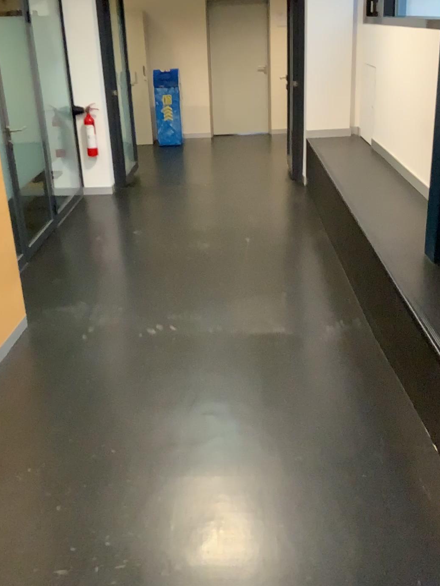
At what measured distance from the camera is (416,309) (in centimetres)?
292

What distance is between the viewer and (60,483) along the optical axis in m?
2.52

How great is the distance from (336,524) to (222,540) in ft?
1.24

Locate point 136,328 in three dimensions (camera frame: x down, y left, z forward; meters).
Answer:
(0.21, 0.49, 3.97)

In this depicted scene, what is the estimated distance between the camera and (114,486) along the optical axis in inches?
98.0

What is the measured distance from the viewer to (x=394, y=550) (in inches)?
83.5

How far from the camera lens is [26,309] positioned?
430cm

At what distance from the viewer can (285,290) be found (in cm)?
448

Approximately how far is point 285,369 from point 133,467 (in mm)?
1081

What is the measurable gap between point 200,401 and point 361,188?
2.41 m

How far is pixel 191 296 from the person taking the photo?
444 centimetres

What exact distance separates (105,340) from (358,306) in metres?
1.55

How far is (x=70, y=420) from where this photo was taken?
2.98 metres

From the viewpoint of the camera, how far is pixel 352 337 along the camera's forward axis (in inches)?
149

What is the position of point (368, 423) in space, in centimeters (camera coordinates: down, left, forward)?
(55, -62, 288)

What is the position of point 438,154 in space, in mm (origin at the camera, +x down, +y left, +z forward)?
(-681, -1067, 3321)
